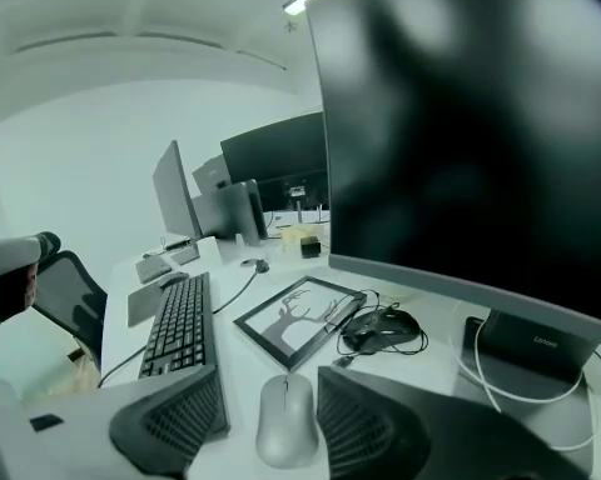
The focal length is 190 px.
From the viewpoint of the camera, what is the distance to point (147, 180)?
149.0 cm

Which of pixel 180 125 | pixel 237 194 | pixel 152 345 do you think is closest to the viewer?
pixel 152 345

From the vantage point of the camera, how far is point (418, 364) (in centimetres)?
19.1

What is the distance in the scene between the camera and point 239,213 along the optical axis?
704 mm

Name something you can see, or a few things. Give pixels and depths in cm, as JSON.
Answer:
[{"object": "keyboard", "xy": [178, 316], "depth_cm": 30.8}, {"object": "pale mouse", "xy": [287, 420], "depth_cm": 13.9}]

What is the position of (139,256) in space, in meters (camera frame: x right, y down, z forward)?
(-1.047, 0.078, 0.969)

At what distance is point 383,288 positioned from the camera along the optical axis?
319mm

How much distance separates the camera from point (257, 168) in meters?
0.806

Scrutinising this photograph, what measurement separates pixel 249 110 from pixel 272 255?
9.227ft

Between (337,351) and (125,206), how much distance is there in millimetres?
2068

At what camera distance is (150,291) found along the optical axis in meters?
0.472

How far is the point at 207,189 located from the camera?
1117 millimetres

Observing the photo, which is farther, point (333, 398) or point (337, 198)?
point (337, 198)

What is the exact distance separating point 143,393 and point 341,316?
284 millimetres

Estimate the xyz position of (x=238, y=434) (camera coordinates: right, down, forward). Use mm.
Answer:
(-59, 205, 129)

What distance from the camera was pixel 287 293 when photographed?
14.73 inches

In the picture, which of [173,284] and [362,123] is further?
[173,284]

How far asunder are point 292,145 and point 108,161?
1.812m
